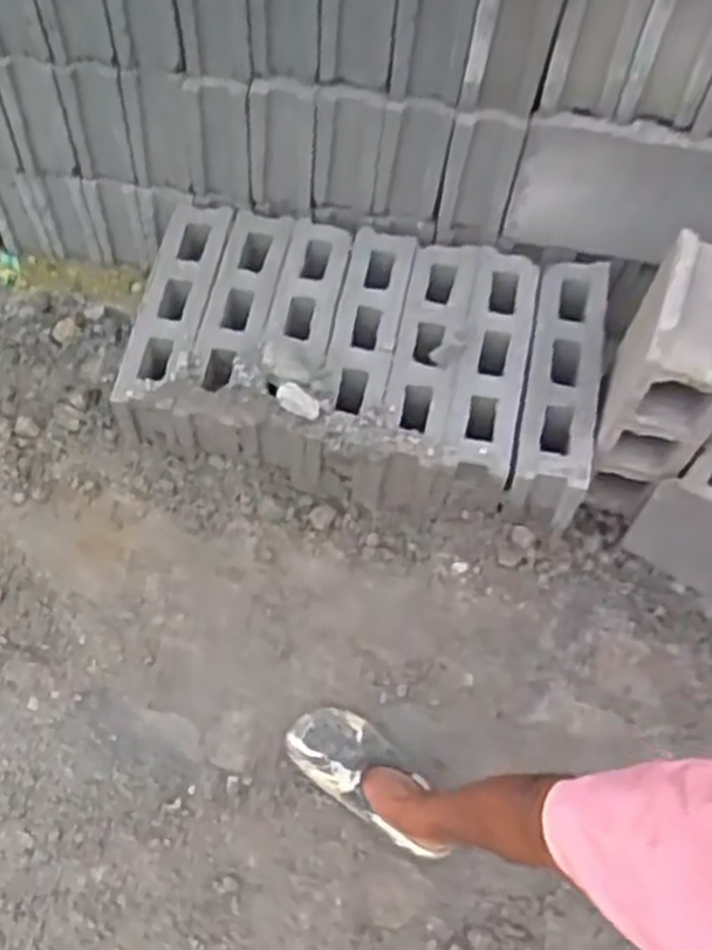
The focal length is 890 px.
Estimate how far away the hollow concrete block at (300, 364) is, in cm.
139.0
